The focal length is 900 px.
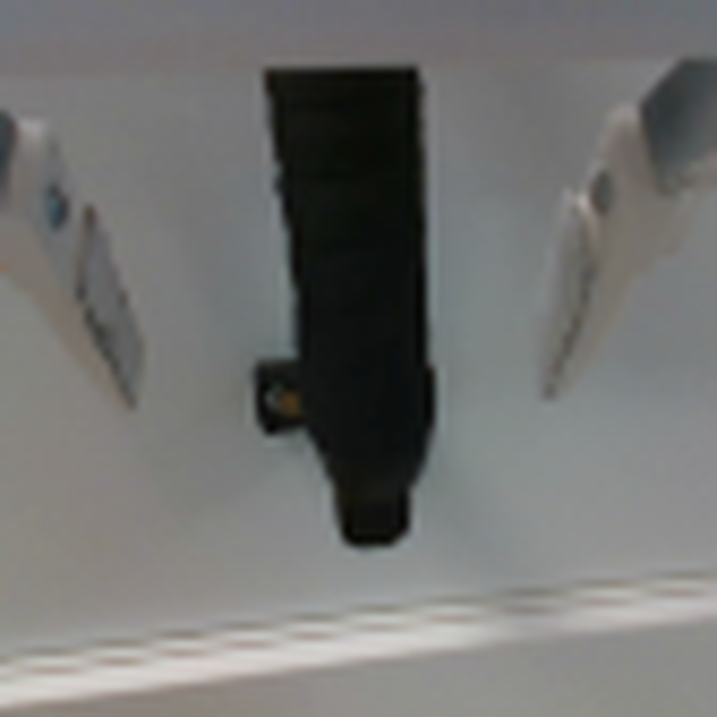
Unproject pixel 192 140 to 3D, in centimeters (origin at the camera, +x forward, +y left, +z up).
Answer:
(23.1, 4.5, 5.6)

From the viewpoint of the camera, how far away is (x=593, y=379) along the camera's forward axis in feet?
0.92

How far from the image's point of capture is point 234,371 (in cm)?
26.4

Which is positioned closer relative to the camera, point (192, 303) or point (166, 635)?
point (192, 303)

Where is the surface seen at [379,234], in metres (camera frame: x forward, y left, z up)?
(0.169, -0.002, 0.024)

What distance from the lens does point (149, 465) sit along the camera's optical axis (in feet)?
0.91

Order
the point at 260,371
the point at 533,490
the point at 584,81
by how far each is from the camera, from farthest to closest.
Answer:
1. the point at 533,490
2. the point at 260,371
3. the point at 584,81

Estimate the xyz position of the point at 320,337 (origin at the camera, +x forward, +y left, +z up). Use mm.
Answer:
(180, 9, 5)

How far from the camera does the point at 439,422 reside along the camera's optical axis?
0.922ft

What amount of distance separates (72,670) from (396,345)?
0.20 metres

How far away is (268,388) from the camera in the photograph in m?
0.26

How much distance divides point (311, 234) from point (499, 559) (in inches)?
7.00

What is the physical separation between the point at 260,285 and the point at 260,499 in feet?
0.25

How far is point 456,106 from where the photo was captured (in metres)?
0.23

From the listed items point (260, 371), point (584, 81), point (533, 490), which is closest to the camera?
point (584, 81)

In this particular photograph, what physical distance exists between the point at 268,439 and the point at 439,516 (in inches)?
2.56

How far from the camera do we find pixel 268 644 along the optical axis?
0.31 metres

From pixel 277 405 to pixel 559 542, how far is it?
11.5 cm

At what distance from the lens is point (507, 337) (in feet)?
0.88

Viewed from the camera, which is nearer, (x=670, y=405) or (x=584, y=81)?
(x=584, y=81)

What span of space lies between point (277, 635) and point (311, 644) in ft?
0.04

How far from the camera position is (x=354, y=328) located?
0.582ft

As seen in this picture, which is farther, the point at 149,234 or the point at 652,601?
the point at 652,601
